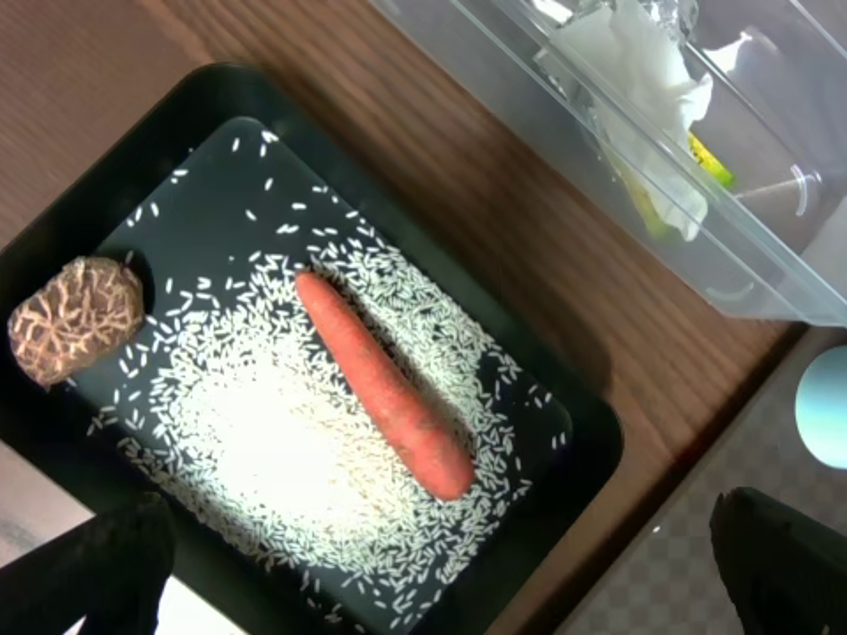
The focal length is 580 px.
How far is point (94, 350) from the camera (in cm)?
25.9
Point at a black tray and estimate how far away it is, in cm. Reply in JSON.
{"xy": [36, 417], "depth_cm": 26.6}
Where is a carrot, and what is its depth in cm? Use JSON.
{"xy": [412, 425], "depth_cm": 27.7}
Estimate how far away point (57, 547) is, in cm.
7.1
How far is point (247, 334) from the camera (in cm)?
28.9
